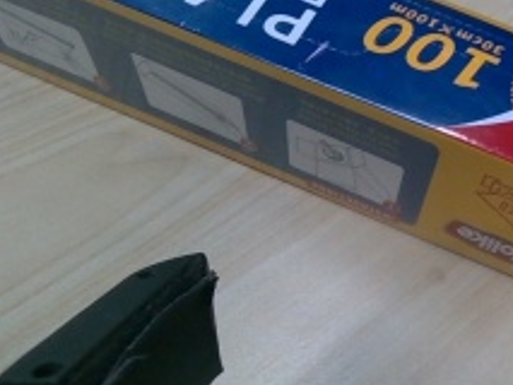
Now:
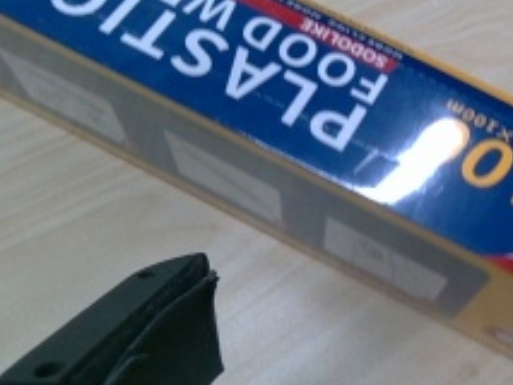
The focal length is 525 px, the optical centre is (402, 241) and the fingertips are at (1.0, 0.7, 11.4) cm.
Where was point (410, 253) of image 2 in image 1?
[366, 145]
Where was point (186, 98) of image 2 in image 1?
[148, 6]
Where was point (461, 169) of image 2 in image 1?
[405, 57]
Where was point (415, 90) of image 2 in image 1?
out of view
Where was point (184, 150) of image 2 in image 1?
[151, 73]
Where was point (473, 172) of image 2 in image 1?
[417, 59]
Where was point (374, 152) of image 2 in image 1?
[323, 45]
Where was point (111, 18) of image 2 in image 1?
out of view
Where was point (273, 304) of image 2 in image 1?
[243, 221]
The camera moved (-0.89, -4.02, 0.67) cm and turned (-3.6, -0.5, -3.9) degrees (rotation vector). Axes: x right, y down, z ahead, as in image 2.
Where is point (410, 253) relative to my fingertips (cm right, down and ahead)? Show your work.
Same point in image 1: (366, 145)
Lens distortion: small
Without the rotation = (366, 145) rotated by (3.6, 0.5, 3.9) degrees = (378, 108)
Disparity in y = 108 − 253 = -145 px
Pixels from centre = 108 − 241 = -133 px
Depth = (focal length × move down − pixels from centre × move ahead) ÷ disparity = (525 × (-4.02) − (-133) × 0.67) ÷ (-145) = (-2110.5 − (-89.11)) ÷ (-145) = -2021.39 ÷ (-145) = 13.9 cm
Right of the camera = (x − centre x) × depth ÷ focal length = (410 − 402) × 13.9 ÷ 525 = 0.2 cm
Down from the camera = (y − centre y) × depth ÷ focal length = (253 − 241) × 13.9 ÷ 525 = 0.3 cm
From the fingertips = (right, down, depth) − fingertips = (0.2, 0.3, 13.9) − (1.0, 0.7, 11.4) = (-0.8, -0.4, 2.5) cm
Would closing now pinch that exact spot? no
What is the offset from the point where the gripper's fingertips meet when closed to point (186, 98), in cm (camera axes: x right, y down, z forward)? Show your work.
Same point in image 1: (148, 6)
Lens distortion: small
Without the rotation = (148, 6) rotated by (3.6, 0.5, 3.9) degrees = (164, -51)
Disparity in y = -51 − 98 = -149 px
Pixels from centre = -51 − 241 = -292 px
Depth = (focal length × move down − pixels from centre × move ahead) ÷ disparity = (525 × (-4.02) − (-292) × 0.67) ÷ (-149) = (-2110.5 − (-195.64)) ÷ (-149) = -1914.86 ÷ (-149) = 12.9 cm
Right of the camera = (x − centre x) × depth ÷ focal length = (186 − 402) × 12.9 ÷ 525 = -5.3 cm
Down from the camera = (y − centre y) × depth ÷ focal length = (98 − 241) × 12.9 ÷ 525 = -3.5 cm
From the fingertips = (right, down, depth) − fingertips = (-5.3, -3.5, 12.9) − (1.0, 0.7, 11.4) = (-6.3, -4.2, 1.5) cm
Would closing now pinch that exact spot? no
